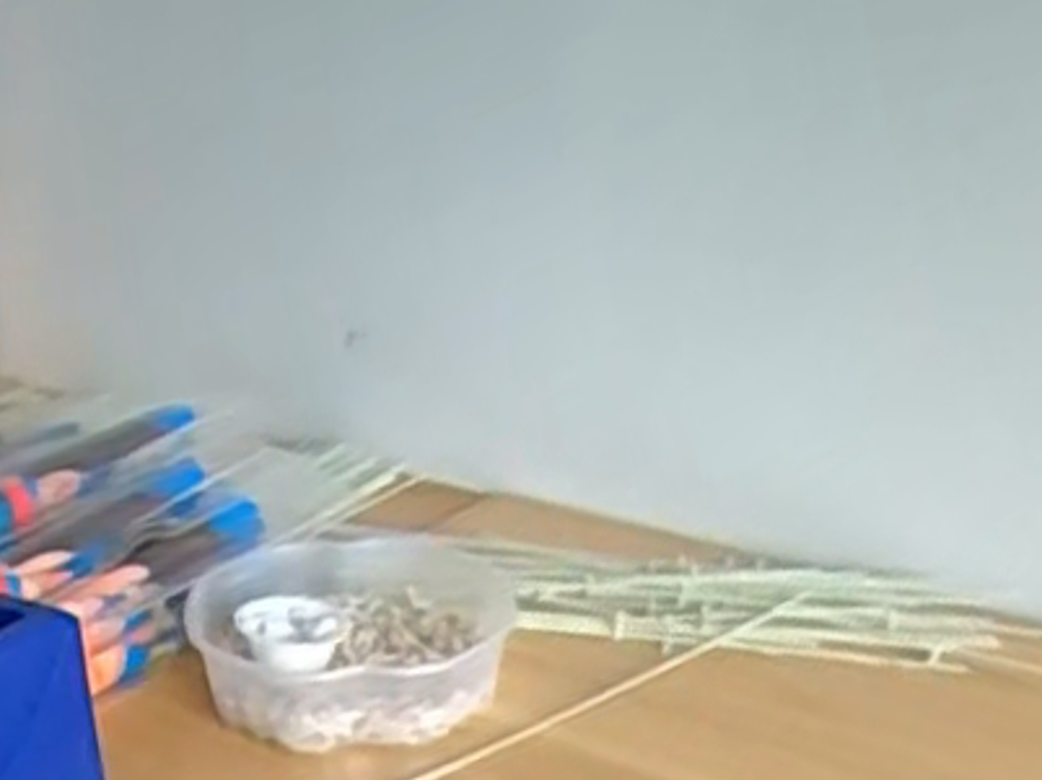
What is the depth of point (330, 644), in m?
0.800
